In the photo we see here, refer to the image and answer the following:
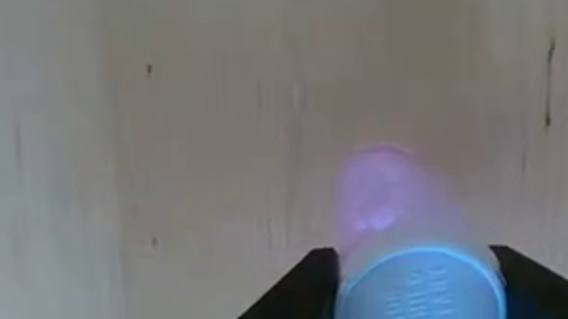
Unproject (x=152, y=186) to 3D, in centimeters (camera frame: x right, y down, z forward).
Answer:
(-3.6, 0.8, 17.7)

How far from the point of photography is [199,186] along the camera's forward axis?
17.4 cm

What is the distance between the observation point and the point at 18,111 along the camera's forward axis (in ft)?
0.590

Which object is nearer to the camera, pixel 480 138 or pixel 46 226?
pixel 480 138

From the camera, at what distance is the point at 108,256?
7.25 inches

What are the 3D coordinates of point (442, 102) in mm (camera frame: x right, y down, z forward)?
(41, -15, 156)

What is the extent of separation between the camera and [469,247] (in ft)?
0.288

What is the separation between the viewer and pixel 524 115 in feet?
0.502

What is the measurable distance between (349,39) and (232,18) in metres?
0.031

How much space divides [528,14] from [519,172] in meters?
0.040

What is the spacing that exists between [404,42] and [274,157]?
1.80 inches

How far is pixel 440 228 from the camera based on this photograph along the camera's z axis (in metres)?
0.089

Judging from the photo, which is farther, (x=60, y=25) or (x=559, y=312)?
(x=60, y=25)

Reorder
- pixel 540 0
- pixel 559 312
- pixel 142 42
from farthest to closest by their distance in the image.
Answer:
1. pixel 142 42
2. pixel 540 0
3. pixel 559 312

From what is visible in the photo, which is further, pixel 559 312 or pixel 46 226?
pixel 46 226

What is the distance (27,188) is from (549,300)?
151 millimetres

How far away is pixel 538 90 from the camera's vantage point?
15.1cm

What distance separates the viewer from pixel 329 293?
86 millimetres

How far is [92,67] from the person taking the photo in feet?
0.567

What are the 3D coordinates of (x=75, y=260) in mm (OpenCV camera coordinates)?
(-60, 30, 186)

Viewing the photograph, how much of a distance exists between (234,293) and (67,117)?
0.067 metres

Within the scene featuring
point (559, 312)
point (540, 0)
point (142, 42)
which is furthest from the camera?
point (142, 42)

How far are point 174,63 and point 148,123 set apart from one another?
0.059 ft
